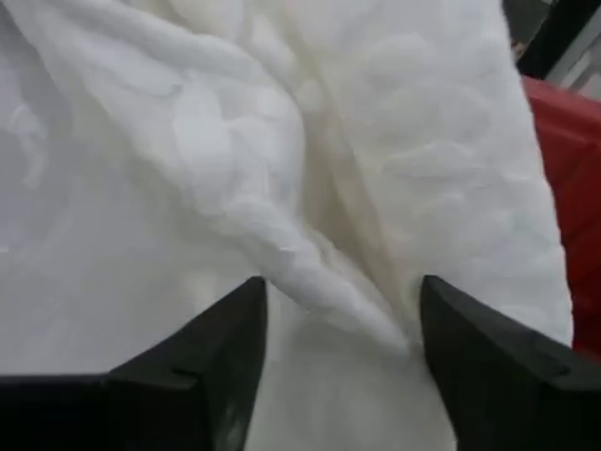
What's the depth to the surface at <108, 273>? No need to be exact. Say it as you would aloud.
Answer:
Thirty-six centimetres
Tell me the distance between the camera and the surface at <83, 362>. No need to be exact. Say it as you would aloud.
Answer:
Thirty-two centimetres
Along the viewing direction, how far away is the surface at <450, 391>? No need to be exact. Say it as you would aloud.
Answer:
Nine centimetres
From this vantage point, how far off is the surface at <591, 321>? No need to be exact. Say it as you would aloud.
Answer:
Thirty-one centimetres
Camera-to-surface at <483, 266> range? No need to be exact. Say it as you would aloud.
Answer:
Eleven centimetres
